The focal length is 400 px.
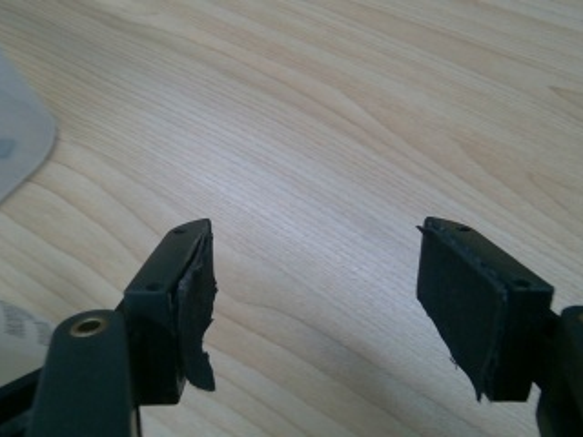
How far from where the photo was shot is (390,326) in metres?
0.143

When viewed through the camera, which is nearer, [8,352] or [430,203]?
[8,352]

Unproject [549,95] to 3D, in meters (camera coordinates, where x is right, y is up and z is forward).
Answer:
(0.124, 0.059, 0.191)

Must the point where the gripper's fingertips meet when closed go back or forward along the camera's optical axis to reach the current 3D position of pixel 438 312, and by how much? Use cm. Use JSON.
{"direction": "back", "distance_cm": 2.0}

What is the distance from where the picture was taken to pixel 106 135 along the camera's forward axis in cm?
19.1

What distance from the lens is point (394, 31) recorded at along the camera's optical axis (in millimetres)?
218

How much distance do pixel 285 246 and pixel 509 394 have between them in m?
0.098

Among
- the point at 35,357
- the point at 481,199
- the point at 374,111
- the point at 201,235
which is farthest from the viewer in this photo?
the point at 374,111

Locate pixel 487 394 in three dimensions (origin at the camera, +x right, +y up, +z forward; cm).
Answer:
(3.7, -3.3, 7.5)

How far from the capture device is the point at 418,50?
0.689 ft

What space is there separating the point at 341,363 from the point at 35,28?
257 mm

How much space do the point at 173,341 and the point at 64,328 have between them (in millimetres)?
17

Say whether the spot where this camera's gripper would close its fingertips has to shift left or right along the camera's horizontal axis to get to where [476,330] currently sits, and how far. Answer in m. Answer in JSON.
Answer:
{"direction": "right", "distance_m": 0.029}

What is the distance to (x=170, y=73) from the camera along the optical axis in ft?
0.687

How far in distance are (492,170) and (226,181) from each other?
4.56 inches

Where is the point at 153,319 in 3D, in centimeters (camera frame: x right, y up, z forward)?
(-2.3, -1.7, 6.6)

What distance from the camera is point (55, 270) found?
0.519 ft

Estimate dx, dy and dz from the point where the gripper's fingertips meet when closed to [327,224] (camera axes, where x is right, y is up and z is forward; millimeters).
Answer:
(8, 4, 51)

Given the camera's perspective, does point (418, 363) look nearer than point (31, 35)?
Yes

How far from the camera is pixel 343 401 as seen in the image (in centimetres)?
13.2

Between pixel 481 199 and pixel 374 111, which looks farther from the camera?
pixel 374 111

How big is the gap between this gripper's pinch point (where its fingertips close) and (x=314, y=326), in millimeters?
45

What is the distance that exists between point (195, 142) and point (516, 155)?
145 mm

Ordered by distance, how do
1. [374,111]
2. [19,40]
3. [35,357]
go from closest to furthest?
1. [35,357]
2. [374,111]
3. [19,40]

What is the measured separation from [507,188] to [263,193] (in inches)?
4.06

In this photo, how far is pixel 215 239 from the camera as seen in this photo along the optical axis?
0.162 meters

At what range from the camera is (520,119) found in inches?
7.28
